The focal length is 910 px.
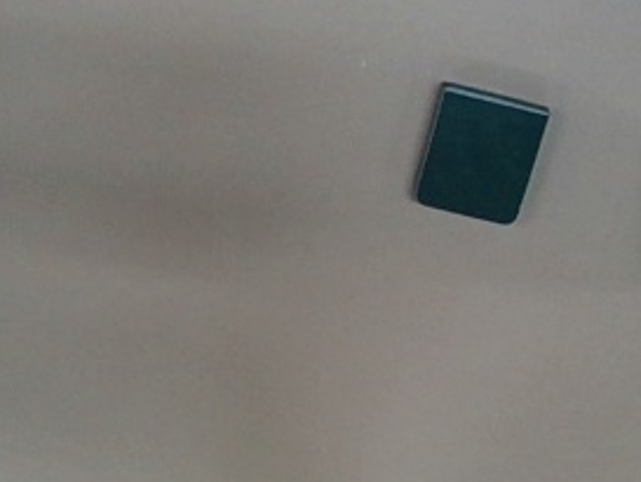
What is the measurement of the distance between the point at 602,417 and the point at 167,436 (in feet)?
1.075

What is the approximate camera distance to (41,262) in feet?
2.189

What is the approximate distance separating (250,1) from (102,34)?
0.104m

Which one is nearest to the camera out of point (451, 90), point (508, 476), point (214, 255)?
point (451, 90)

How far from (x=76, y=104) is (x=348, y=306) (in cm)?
24.0

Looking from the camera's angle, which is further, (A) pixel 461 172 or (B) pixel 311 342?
(B) pixel 311 342

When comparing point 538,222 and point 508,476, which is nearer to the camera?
point 538,222

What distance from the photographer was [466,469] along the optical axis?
2.298ft

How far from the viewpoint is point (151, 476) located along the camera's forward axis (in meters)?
0.723

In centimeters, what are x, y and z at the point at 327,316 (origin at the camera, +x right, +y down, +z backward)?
(0.5, 5.4, -66.6)

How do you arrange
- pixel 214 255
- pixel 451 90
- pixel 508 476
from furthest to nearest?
1. pixel 508 476
2. pixel 214 255
3. pixel 451 90

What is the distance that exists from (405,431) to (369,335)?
0.083 metres

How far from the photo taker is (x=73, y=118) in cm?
62.8

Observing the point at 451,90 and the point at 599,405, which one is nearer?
the point at 451,90

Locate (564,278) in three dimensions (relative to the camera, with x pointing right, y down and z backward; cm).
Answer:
(17.1, 2.6, -64.3)

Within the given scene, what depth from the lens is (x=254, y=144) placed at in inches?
24.64

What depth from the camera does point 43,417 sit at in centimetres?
71.2

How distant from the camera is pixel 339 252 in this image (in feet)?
2.128

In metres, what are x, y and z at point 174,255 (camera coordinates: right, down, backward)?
(-0.105, 0.010, -0.658)

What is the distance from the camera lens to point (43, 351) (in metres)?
0.693

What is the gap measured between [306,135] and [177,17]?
117 mm

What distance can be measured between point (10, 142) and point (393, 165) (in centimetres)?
27.0

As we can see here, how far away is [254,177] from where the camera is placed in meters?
0.634
